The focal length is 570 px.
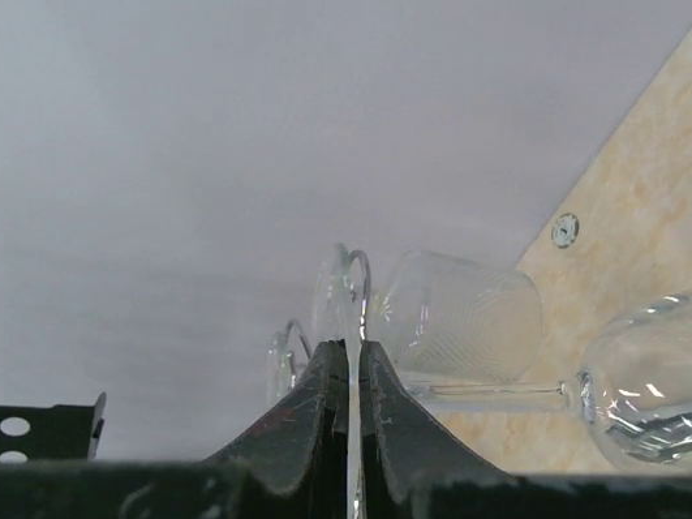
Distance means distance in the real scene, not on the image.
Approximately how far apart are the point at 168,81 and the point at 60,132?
0.11 meters

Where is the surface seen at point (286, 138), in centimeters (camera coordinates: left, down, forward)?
(5.9, -11.9, 56.3)

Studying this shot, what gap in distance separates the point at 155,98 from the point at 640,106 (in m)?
0.48

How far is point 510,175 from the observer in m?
0.62

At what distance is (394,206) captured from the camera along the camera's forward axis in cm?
63.3

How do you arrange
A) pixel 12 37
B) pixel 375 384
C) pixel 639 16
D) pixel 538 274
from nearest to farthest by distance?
pixel 375 384 → pixel 12 37 → pixel 639 16 → pixel 538 274

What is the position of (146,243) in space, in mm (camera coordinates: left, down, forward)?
(216, -17, 623)

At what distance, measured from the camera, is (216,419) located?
839mm

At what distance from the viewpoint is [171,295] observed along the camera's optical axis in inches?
26.57

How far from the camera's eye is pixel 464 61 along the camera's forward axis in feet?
1.76

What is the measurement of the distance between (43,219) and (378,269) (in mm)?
368

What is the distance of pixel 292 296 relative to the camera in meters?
0.70

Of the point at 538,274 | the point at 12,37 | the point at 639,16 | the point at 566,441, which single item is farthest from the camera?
the point at 538,274

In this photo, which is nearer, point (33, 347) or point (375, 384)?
point (375, 384)

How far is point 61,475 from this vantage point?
0.111ft

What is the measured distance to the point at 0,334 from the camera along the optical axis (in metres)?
0.67

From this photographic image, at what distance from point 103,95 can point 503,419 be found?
21.71 inches

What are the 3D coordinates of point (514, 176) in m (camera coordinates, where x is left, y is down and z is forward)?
(-0.189, -0.092, 0.626)

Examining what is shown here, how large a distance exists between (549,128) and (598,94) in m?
0.06

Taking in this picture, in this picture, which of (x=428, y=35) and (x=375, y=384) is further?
(x=428, y=35)

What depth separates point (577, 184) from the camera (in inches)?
25.04

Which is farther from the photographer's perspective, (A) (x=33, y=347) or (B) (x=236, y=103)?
(A) (x=33, y=347)

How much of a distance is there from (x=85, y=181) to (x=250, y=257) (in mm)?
188
